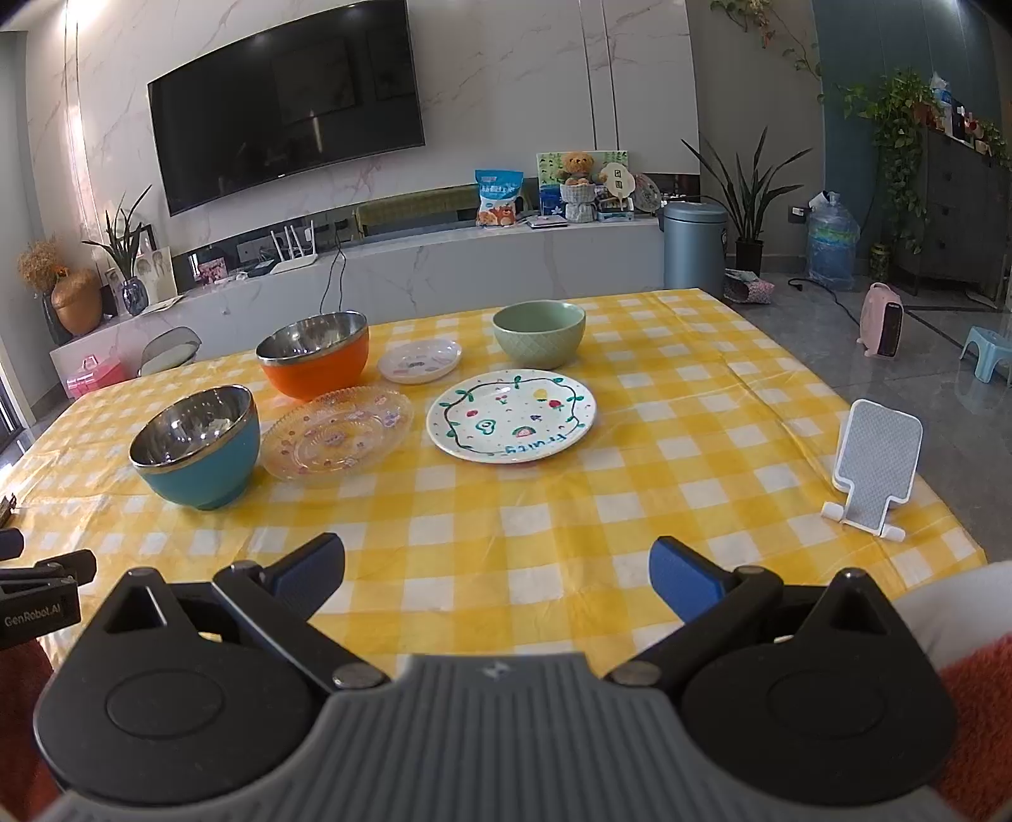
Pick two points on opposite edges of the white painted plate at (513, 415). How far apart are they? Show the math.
Physical size ≈ 14.5 cm
Edge pixels: (426, 417), (595, 417)
Apparent size = 595 − 426 = 169 px
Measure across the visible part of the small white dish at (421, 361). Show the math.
Physical size ≈ 9.5 cm
Edge pixels: (378, 367), (460, 356)
Apparent size = √((460 − 378)² + (367 − 356)²) = 83 px
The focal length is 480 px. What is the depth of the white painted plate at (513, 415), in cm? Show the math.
Depth = focal length × physical size ÷ apparent size = 480 × 14.5 ÷ 169 = 41.2 cm
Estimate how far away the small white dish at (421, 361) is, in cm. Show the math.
Depth = focal length × physical size ÷ apparent size = 480 × 9.5 ÷ 83 = 54.9 cm
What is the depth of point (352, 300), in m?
1.752
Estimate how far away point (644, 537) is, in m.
0.286
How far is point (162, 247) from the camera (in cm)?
175.2
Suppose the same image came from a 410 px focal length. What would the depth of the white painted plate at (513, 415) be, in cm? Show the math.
Depth = focal length × physical size ÷ apparent size = 410 × 14.5 ÷ 169 = 35.2 cm
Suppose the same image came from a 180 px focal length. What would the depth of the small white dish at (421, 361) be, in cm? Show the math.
Depth = focal length × physical size ÷ apparent size = 180 × 9.5 ÷ 83 = 20.6 cm
